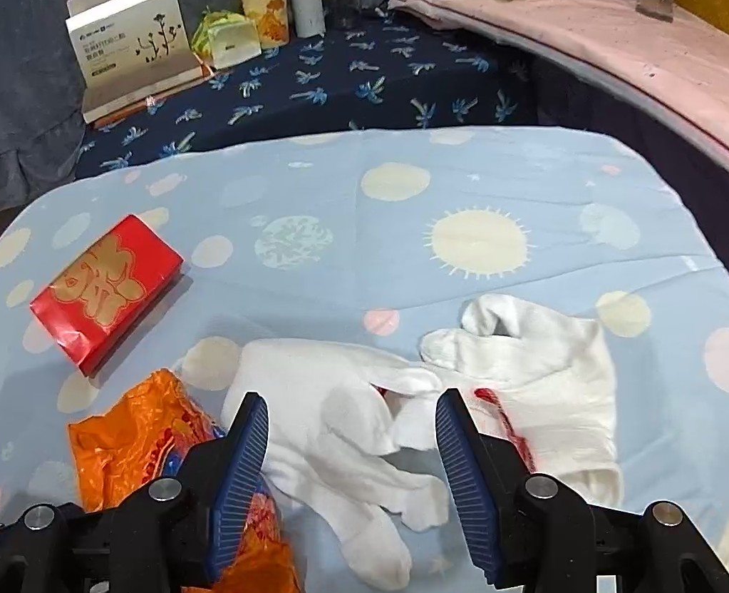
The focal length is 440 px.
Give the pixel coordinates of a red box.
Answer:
(107, 292)
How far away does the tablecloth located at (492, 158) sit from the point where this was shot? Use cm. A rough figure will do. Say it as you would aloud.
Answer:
thirty-three centimetres
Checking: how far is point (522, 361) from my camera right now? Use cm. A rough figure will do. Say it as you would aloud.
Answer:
nineteen centimetres
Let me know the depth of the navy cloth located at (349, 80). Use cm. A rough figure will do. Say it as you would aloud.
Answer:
fifty-seven centimetres
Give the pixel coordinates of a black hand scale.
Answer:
not found
